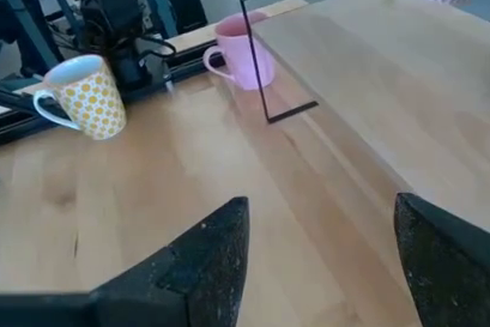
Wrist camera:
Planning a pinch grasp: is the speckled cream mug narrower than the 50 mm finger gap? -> nope
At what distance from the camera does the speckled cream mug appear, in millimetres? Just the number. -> 535
